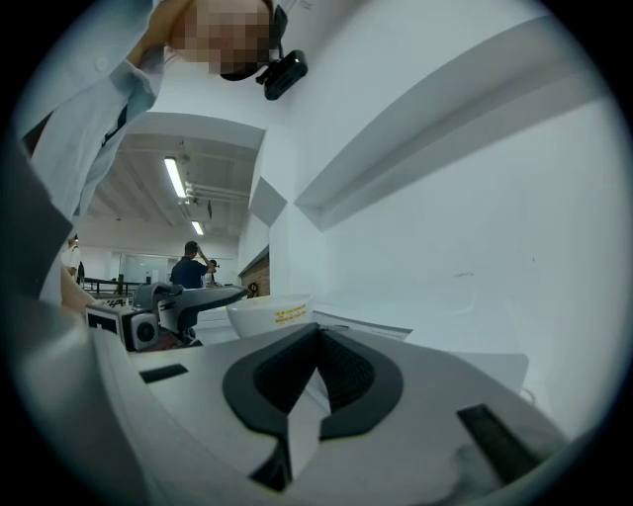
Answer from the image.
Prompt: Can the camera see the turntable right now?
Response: no

Prompt: Say how far point [251, 223] is from the person at [188, 267]. In centimeters, please. Leave out the unit.
Response: 111.7

Prompt: Quick check: how far is point [385, 330] from point [266, 135]? In centimeters, please. Leave out the unit.
Response: 108.0

Prompt: Give the pixel coordinates of the bowl.
Response: [269, 314]

